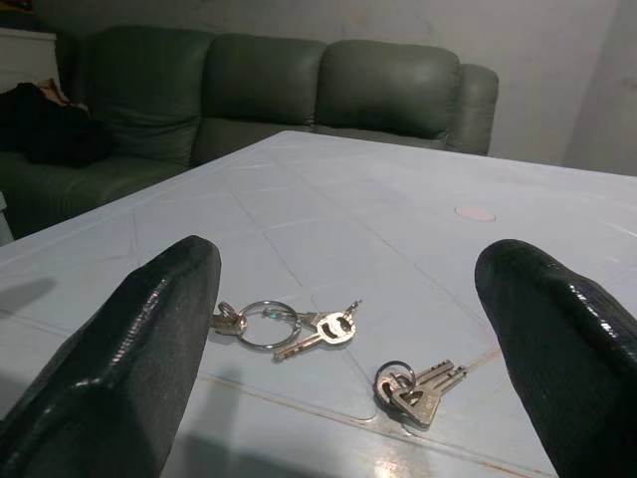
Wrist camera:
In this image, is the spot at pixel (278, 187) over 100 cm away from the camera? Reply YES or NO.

NO

